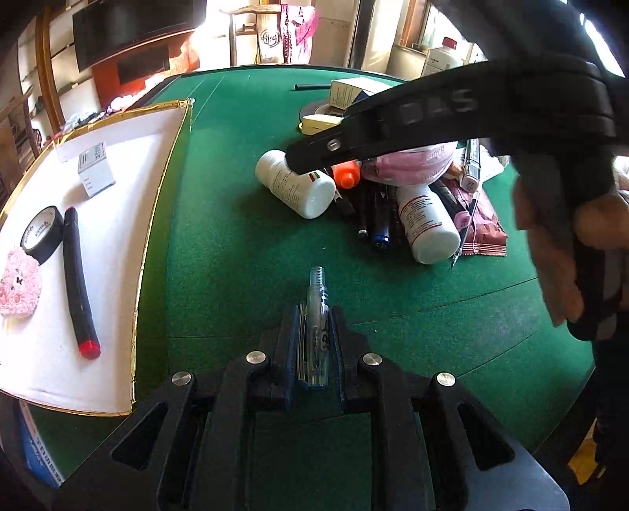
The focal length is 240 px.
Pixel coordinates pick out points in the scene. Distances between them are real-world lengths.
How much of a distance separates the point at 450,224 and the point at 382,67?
2.06 metres

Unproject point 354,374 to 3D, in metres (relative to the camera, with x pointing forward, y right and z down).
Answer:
(0.068, 0.013, 0.036)

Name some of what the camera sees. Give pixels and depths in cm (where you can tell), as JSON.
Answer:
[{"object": "pink plush", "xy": [18, 287]}, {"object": "small grey box", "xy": [94, 169]}, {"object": "clear plastic pen", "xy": [319, 299]}, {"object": "black tape roll", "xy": [41, 232]}, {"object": "green felt table", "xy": [244, 220], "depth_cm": 16.7}, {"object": "white bottle", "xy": [295, 185], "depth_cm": 15.1}]

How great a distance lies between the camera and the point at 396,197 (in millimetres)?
168

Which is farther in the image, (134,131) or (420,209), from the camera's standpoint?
(134,131)

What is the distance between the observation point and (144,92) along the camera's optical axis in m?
1.39

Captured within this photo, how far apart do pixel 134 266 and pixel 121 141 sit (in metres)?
0.22

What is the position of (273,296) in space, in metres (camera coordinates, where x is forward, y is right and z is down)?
(0.135, -0.021, 0.023)

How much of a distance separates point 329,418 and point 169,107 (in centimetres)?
34.1

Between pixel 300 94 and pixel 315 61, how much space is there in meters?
1.88

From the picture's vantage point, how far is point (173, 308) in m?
0.12

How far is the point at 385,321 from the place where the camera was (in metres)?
0.13

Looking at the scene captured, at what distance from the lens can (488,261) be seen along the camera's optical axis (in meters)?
0.17

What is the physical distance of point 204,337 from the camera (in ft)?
0.38

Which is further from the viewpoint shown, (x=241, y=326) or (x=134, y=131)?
(x=134, y=131)

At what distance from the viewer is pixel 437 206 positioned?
14.4 centimetres

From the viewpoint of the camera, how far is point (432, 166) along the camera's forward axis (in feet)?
0.42

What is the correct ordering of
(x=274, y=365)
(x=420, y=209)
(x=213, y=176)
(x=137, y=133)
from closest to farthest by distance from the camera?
(x=274, y=365)
(x=420, y=209)
(x=213, y=176)
(x=137, y=133)
